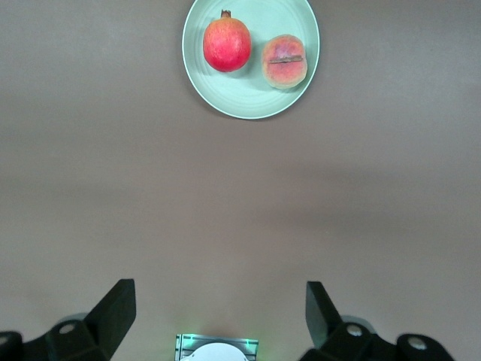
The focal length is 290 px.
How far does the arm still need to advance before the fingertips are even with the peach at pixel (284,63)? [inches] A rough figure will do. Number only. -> 12
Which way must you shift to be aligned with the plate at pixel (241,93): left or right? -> right
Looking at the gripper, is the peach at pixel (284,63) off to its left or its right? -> right
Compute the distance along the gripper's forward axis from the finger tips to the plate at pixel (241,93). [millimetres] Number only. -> 373
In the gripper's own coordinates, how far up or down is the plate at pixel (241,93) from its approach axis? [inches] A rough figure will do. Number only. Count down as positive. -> -7
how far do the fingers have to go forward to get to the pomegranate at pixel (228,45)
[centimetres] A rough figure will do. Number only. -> 30
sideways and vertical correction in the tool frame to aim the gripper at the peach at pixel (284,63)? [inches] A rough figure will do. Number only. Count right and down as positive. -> (3, -8)
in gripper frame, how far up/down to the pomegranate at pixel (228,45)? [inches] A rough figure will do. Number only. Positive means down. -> -9
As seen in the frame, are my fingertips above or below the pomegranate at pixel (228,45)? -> below
